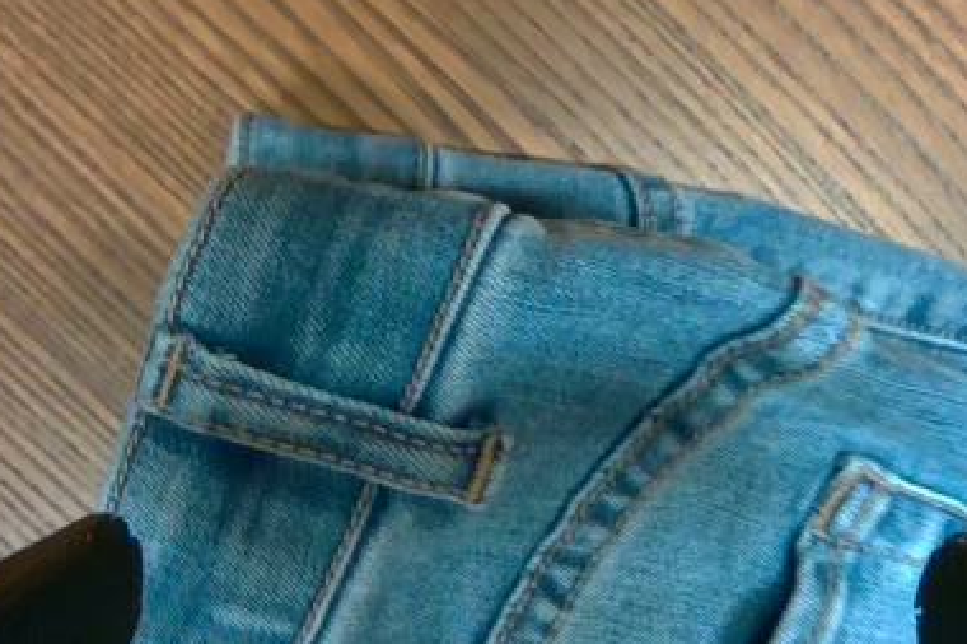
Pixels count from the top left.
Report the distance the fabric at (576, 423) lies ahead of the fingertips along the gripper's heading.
I'd say 0.075 m.
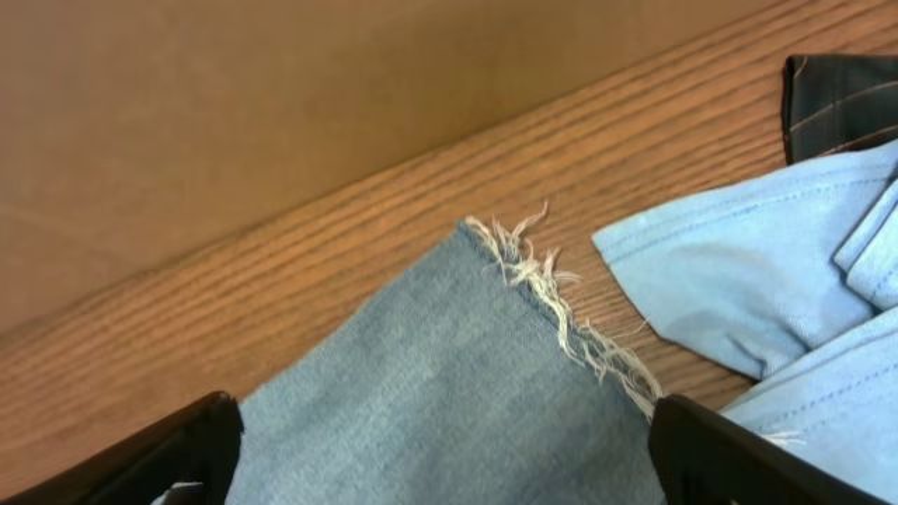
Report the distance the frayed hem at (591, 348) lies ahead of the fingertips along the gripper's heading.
I'd say 0.082 m.
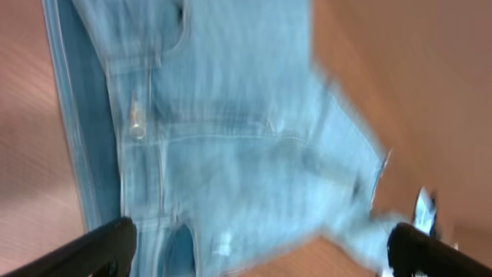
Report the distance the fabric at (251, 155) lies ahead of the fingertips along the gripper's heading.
I'd say 0.254 m.
